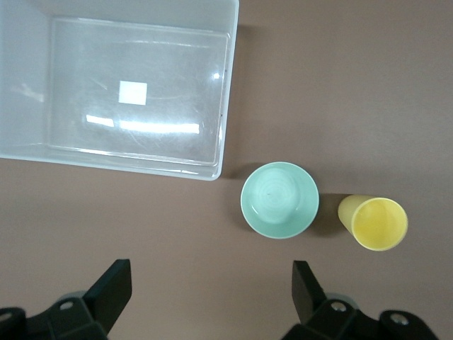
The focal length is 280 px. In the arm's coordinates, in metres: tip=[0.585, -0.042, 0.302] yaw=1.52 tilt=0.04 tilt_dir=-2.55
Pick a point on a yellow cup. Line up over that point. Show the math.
Yellow cup: at (375, 219)
Where the gripper would land: (227, 199)
Offset right in the picture ≈ 0.237 m
Offset up in the picture ≈ -0.032 m
Picture right, in the arm's axes = (cos(yaw), sin(yaw)) = (cos(1.52), sin(1.52)) = (0.051, 0.999)
Picture up, in the arm's axes = (-sin(yaw), cos(yaw)) = (-0.999, 0.051)
Move = offset right · picture right + offset up · picture up = 0.237 · (0.051, 0.999) + (-0.032) · (-0.999, 0.051) = (0.044, 0.235) m
Target = tip + move = (0.585, -0.042) + (0.044, 0.235) = (0.629, 0.193) m
Length of the move = √(0.044² + 0.235²) = 0.239 m
Already lined up (within 0.02 m)? 0.239 ≥ 0.02, so no
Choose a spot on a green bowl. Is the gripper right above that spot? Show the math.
Green bowl: at (280, 195)
Where the gripper would land: (227, 199)
Offset right in the picture ≈ 0.090 m
Offset up in the picture ≈ 0.007 m
Picture right, in the arm's axes = (cos(yaw), sin(yaw)) = (cos(1.52), sin(1.52)) = (0.051, 0.999)
Picture up, in the arm's axes = (-sin(yaw), cos(yaw)) = (-0.999, 0.051)
Move = offset right · picture right + offset up · picture up = 0.090 · (0.051, 0.999) + 0.007 · (-0.999, 0.051) = (-0.002, 0.090) m
Target = tip + move = (0.585, -0.042) + (-0.002, 0.090) = (0.583, 0.048) m
Length of the move = √((-0.002)² + 0.090²) = 0.090 m
Lined up (within 0.02 m)? 0.090 ≥ 0.02, so no
